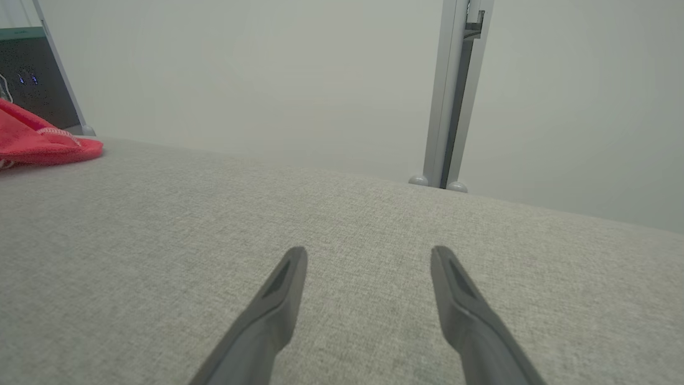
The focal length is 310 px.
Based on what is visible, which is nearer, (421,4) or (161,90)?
(421,4)

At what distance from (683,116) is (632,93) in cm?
7.3

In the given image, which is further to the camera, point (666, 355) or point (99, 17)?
point (99, 17)

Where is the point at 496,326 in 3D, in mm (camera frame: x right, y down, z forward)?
(36, 31, 66)

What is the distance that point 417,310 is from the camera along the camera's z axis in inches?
4.74

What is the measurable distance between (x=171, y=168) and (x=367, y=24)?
38.8 cm

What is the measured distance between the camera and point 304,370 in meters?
0.097

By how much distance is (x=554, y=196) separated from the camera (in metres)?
0.489

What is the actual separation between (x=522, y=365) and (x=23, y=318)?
0.176 meters

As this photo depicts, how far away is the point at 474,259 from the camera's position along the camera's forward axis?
15.3 centimetres

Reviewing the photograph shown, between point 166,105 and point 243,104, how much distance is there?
0.231 metres

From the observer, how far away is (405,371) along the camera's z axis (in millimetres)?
95

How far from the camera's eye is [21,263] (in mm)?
152

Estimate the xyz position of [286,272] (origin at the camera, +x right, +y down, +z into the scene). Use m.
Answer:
(-0.016, 0.024, 0.091)

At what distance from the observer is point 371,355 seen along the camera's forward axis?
0.333 ft

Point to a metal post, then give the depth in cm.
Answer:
(456, 83), 50.7 cm

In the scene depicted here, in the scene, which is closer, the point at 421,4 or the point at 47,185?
the point at 47,185

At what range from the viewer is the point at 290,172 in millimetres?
284

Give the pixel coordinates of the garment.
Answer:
[14, 140]
